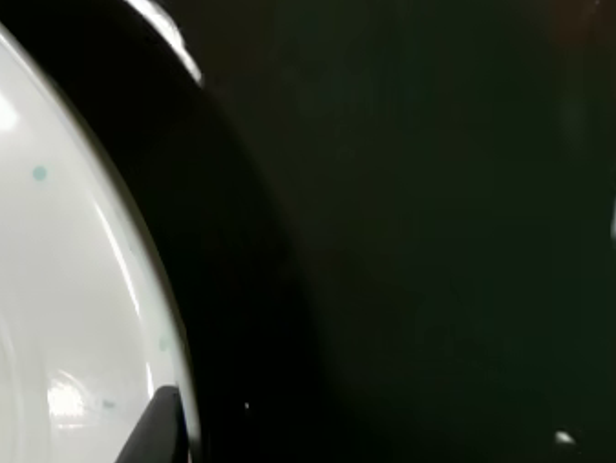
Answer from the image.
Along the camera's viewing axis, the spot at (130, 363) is 10.0 cm out.
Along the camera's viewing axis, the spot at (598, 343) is 8.7 cm out.
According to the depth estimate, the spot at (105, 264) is 9.8 cm from the camera.
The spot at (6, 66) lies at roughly 9.2 cm from the camera.
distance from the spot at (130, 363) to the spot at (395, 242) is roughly 4.9 cm
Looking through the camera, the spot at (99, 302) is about 9.9 cm away.
